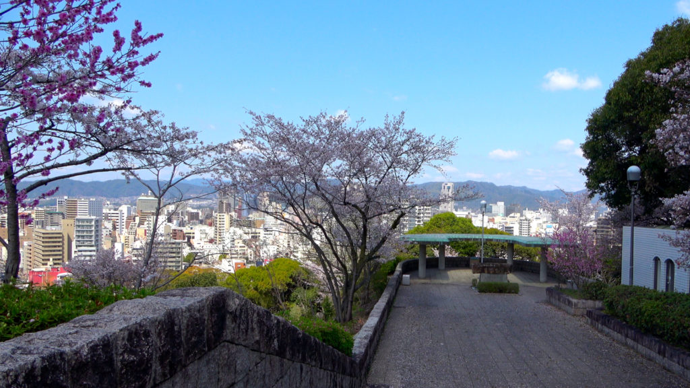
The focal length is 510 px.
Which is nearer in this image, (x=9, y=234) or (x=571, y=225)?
(x=9, y=234)

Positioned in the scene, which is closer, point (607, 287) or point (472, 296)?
point (607, 287)

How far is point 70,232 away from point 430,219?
2595cm

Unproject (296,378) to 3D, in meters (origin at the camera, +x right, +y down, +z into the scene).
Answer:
(-0.42, 1.59, 4.35)

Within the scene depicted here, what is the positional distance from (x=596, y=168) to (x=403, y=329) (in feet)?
38.2

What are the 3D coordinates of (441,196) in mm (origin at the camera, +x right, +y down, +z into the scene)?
(2746, 67, 14453)

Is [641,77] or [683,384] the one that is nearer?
[683,384]

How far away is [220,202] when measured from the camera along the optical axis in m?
14.1

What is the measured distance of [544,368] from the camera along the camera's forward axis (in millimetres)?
9125

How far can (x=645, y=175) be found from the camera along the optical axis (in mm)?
17500

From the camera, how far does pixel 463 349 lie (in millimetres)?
10500

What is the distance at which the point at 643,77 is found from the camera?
1599 centimetres

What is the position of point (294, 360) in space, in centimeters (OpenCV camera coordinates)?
(-43, 142, 431)

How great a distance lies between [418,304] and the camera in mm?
16531

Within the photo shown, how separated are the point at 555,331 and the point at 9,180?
11770 mm

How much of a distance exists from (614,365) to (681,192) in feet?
32.4

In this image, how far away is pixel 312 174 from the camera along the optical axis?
38.2ft

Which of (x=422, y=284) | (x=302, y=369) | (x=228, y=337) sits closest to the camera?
(x=228, y=337)

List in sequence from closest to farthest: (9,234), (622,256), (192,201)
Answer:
(9,234) → (192,201) → (622,256)

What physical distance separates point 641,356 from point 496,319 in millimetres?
4433

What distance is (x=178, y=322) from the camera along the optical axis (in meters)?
2.71

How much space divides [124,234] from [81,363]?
2893 cm

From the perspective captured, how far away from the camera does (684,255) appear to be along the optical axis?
9.58m
